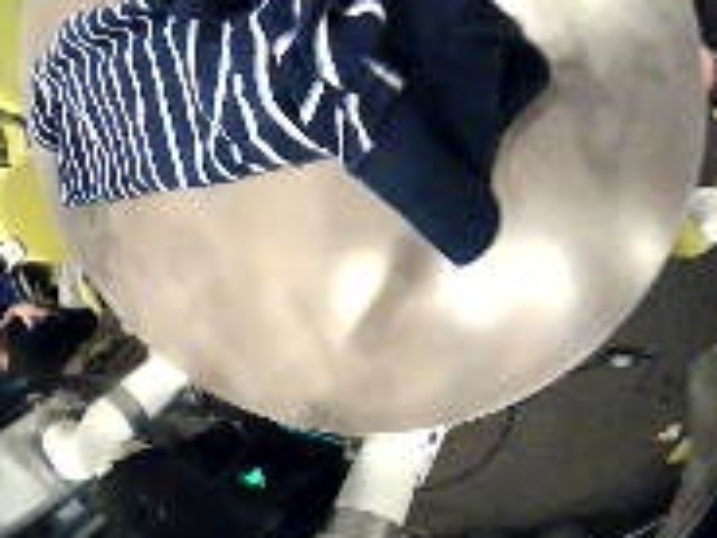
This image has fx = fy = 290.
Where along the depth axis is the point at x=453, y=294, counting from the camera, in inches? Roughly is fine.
9 in

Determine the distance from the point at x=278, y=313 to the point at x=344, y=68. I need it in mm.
227 mm

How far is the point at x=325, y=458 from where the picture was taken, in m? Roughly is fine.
0.51 m

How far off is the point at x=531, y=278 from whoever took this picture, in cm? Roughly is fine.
20 cm

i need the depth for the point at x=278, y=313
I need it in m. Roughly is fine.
0.28 m

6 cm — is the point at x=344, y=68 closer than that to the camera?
No

